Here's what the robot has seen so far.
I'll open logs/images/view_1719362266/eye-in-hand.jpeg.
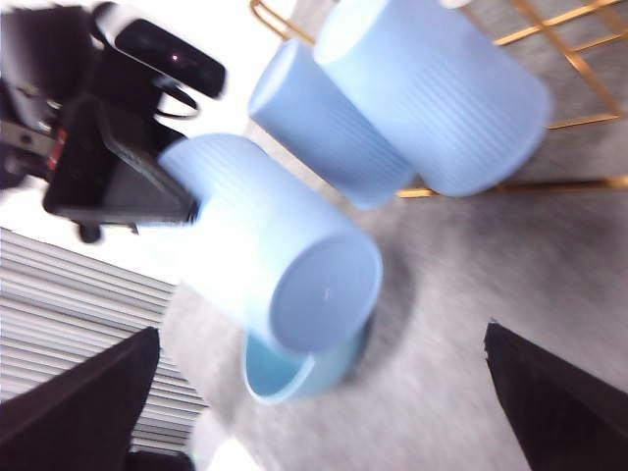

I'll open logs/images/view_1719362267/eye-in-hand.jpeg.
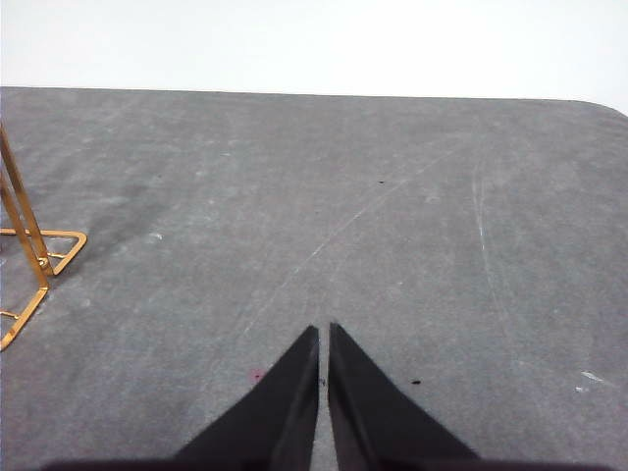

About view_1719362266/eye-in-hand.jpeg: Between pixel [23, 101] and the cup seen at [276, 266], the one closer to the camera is the cup seen at [276, 266].
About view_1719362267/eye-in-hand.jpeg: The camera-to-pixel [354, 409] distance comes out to eight centimetres.
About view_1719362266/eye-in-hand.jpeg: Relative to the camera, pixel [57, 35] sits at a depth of twenty-four centimetres.
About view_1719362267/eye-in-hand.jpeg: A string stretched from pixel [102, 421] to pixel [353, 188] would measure twenty-nine centimetres.
